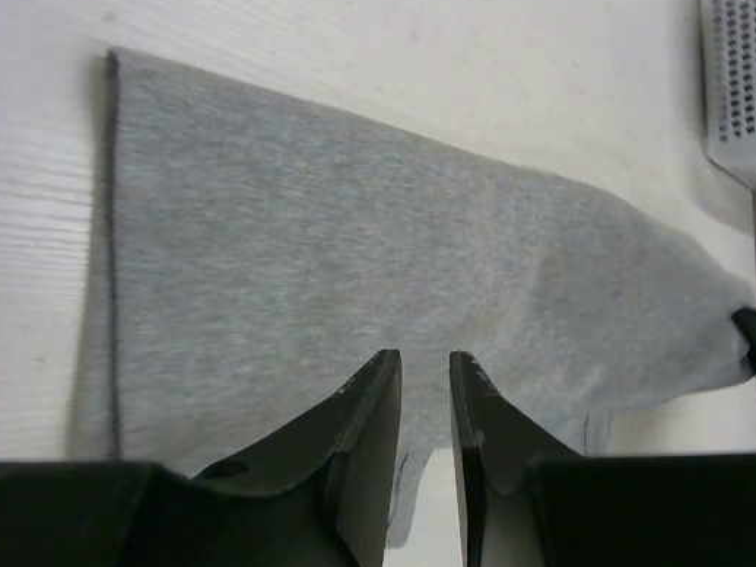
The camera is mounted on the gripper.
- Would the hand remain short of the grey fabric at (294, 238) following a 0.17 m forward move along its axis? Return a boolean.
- false
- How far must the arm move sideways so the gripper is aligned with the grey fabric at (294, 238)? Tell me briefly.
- Close to 0.056 m to the left.
